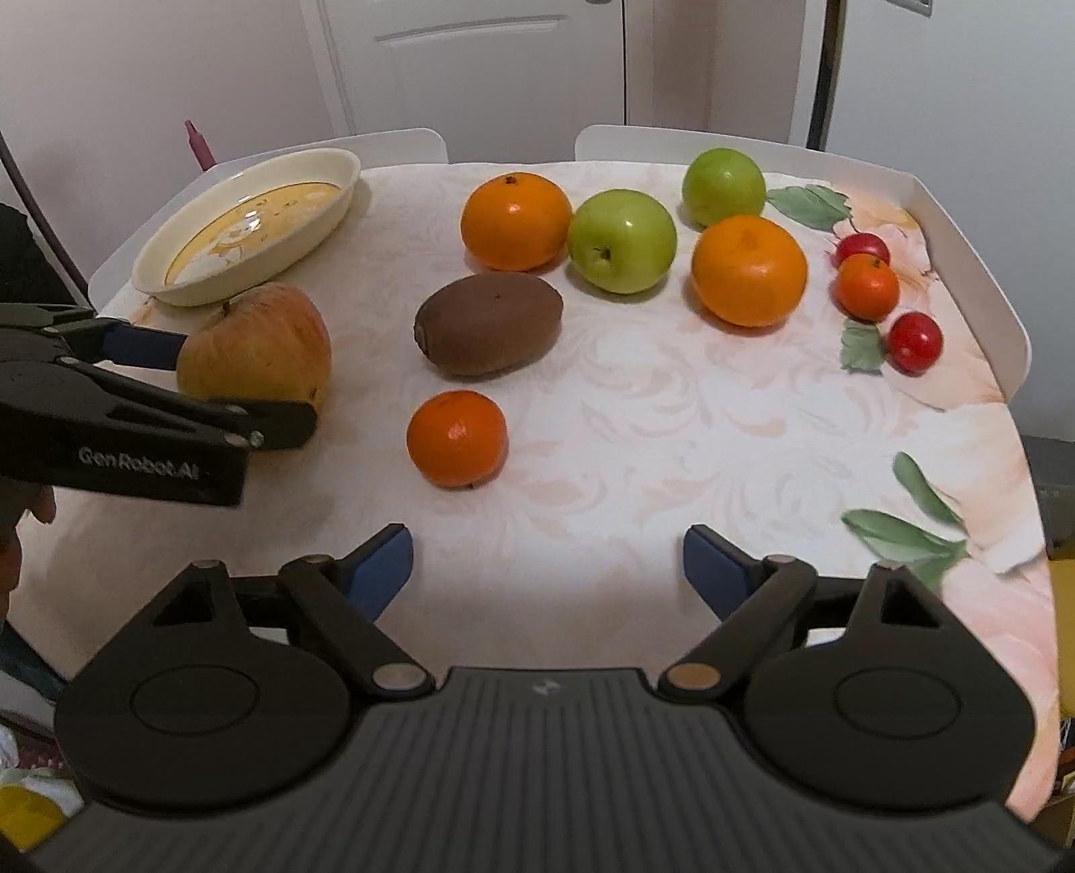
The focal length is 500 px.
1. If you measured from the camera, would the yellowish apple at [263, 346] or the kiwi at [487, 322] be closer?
The yellowish apple
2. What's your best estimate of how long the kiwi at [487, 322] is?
Roughly 7 cm
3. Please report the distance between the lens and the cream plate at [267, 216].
Roughly 35 cm
